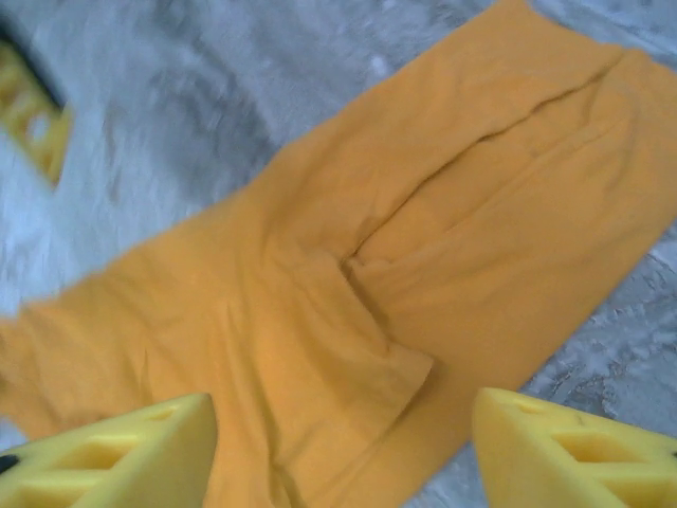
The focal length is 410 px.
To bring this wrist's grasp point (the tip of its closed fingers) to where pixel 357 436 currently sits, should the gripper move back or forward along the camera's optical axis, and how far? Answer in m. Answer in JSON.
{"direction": "forward", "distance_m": 0.153}

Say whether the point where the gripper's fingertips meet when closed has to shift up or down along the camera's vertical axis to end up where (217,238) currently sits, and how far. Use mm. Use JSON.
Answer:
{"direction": "up", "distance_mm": 47}

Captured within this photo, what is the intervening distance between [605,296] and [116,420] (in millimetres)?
326

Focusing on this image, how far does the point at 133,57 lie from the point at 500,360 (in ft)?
1.451

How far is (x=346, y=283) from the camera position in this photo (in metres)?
0.263

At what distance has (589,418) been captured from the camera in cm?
7.3

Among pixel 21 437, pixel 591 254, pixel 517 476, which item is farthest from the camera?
pixel 591 254

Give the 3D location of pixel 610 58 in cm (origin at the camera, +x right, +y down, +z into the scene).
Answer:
(28.3, -20.4, 42.7)

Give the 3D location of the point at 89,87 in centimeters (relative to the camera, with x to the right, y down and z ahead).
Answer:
(-24.3, -16.2, 39.6)

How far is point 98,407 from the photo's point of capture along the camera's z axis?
23.6 cm

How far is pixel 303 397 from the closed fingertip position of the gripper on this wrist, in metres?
0.171

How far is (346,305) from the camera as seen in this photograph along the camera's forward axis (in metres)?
0.260

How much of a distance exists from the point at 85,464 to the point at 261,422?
18.2 centimetres

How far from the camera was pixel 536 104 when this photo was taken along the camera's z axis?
0.392 meters

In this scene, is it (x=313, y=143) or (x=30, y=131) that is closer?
(x=30, y=131)

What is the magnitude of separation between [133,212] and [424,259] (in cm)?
23.2

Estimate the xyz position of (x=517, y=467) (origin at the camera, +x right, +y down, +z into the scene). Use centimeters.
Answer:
(2.9, 3.5, 6.7)

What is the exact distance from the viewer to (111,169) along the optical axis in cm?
34.9

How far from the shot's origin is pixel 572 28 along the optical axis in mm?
454

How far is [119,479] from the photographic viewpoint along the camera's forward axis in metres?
0.058

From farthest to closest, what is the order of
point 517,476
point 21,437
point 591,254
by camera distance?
point 591,254 > point 21,437 > point 517,476

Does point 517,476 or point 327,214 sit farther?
point 327,214

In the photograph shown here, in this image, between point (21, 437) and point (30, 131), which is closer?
point (30, 131)

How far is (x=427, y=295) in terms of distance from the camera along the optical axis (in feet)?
0.977

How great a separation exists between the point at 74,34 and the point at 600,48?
55.8cm

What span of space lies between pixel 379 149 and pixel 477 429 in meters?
0.305

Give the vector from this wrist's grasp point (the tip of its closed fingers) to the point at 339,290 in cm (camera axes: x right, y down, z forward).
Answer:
(-0.2, -1.3, 16.9)
